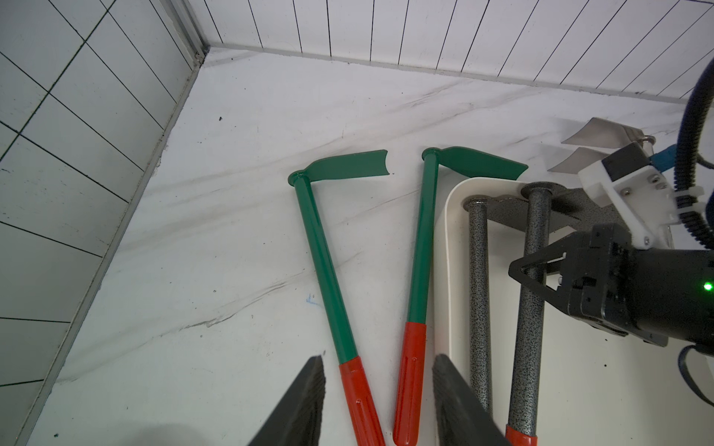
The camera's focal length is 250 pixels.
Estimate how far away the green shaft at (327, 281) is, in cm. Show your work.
Real size ≈ 22.0 cm
Opposite edges: (299, 175), (349, 360)
Size in the image = √((349 − 299)² + (360 − 175)²) = 192 px
Distance = focal length × real size / size in the image = 250 × 22.0 / 192 = 28.6 cm
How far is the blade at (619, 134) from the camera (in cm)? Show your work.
Real size ≈ 10.9 cm
Opposite edges: (579, 130), (644, 137)
Size in the image = √((644 − 579)² + (137 − 130)²) = 65 px
Distance = focal length × real size / size in the image = 250 × 10.9 / 65 = 41.9 cm
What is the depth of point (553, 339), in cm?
30.3
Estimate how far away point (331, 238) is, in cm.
33.1
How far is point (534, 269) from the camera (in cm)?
25.2
